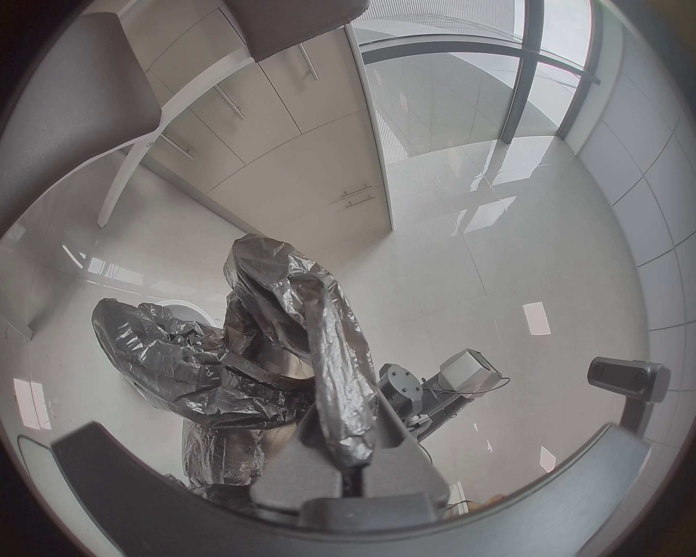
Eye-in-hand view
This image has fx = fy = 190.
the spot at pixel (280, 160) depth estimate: 57.0 cm.
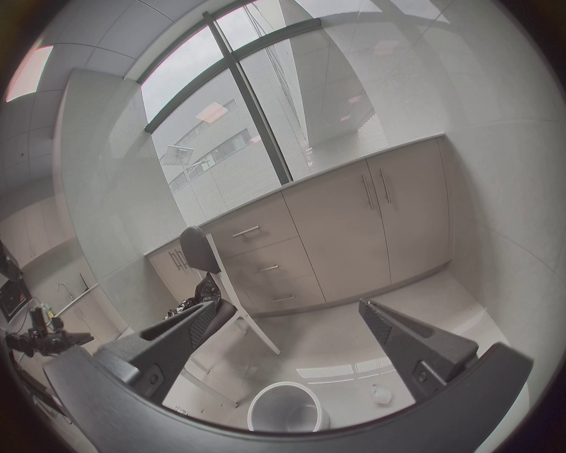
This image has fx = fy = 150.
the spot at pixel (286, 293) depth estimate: 83.0 cm.
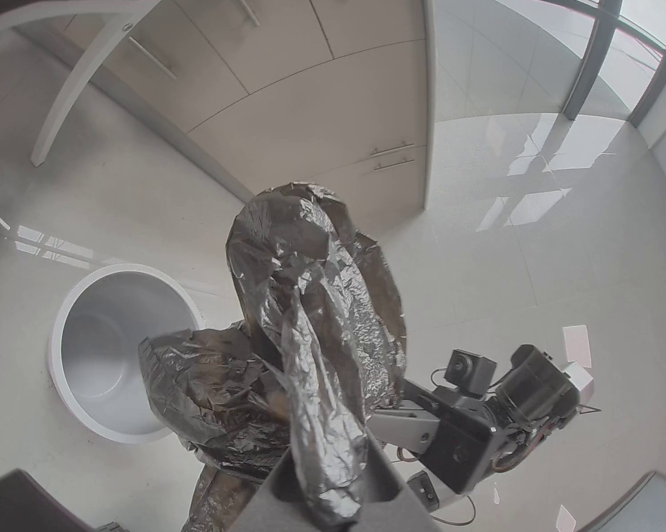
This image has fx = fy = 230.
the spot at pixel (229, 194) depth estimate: 91.1 cm.
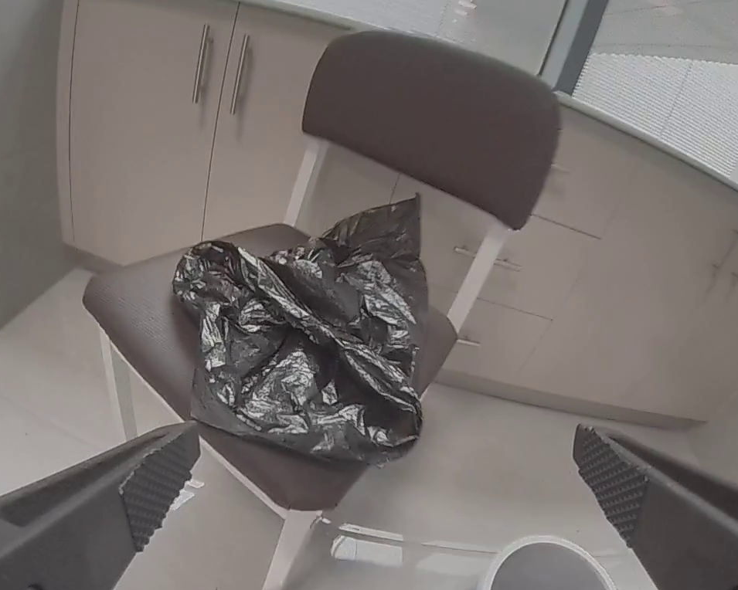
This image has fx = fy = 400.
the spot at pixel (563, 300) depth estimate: 86.0 cm.
